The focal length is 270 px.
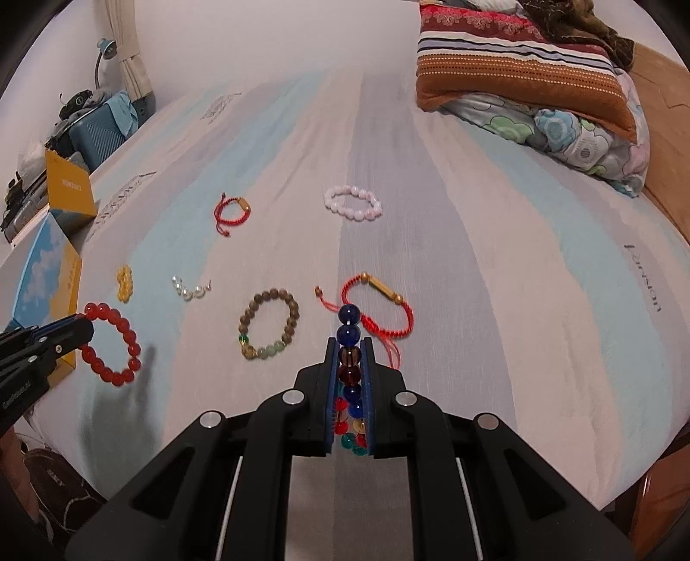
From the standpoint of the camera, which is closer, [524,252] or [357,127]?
[524,252]

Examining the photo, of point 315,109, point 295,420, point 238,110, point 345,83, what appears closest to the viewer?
point 295,420

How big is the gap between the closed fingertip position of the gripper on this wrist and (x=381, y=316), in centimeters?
9.9

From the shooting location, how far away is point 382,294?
240 mm

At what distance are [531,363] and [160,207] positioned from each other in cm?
55.8

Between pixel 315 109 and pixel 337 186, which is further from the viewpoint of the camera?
pixel 315 109

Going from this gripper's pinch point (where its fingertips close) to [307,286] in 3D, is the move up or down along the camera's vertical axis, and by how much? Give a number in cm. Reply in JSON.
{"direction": "up", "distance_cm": 3.2}

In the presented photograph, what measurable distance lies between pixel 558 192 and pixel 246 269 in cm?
55.3

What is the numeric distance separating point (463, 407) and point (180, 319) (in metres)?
0.268

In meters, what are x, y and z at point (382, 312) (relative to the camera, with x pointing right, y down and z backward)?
(0.026, 0.027, -0.228)

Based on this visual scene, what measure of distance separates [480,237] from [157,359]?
375 mm

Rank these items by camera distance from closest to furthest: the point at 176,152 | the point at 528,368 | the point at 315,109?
1. the point at 528,368
2. the point at 176,152
3. the point at 315,109

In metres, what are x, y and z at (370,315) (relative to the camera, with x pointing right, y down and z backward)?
(0.016, 0.029, -0.226)

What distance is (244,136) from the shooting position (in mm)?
542

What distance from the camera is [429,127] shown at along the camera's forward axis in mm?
562

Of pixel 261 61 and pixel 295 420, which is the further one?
pixel 261 61

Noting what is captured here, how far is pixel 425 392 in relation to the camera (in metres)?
0.185

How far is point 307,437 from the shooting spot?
6.2 cm

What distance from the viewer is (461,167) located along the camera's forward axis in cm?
41.7

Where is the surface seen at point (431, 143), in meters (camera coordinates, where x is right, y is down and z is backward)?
(0.170, -0.294, -0.494)

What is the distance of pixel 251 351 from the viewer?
0.651ft

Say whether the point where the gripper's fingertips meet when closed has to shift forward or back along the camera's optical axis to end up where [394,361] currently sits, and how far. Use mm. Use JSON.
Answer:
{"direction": "forward", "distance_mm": 72}

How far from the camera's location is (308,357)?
204mm

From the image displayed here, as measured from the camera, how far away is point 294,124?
1.855ft

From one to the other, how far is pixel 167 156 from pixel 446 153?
702 millimetres

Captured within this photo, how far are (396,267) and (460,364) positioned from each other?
0.367 ft

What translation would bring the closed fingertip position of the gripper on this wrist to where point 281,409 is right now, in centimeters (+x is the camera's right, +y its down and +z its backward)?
(-2.1, 0.0, 6.1)
